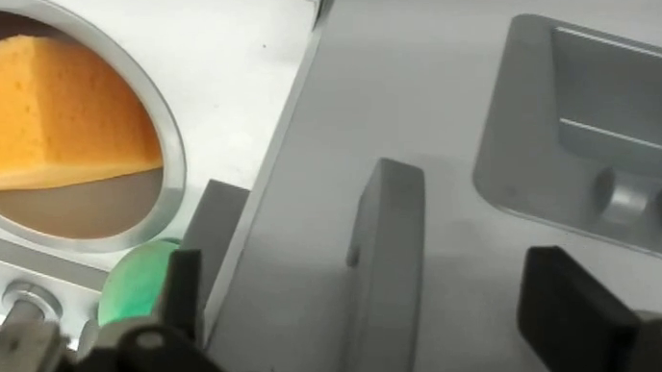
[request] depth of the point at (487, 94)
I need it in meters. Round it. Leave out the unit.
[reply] 0.26
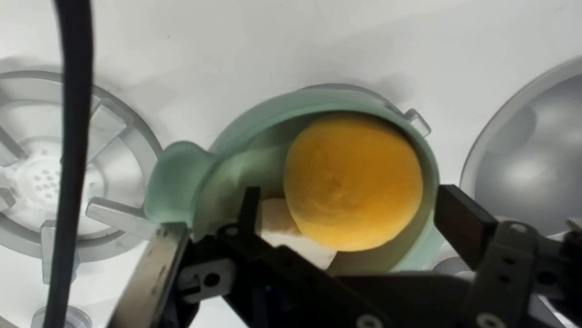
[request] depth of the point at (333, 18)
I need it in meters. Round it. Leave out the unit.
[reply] 0.19
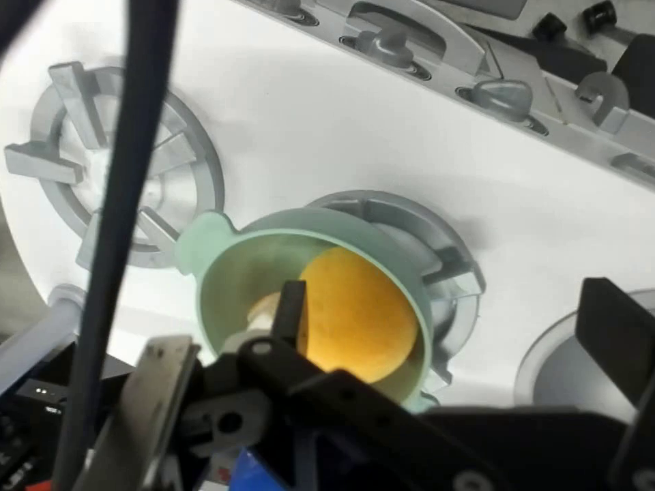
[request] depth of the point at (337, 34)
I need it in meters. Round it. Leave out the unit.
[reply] 0.29
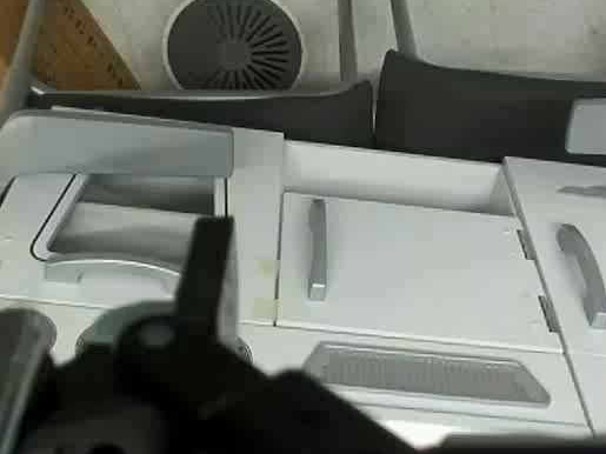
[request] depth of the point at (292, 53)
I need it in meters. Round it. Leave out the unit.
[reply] 1.43
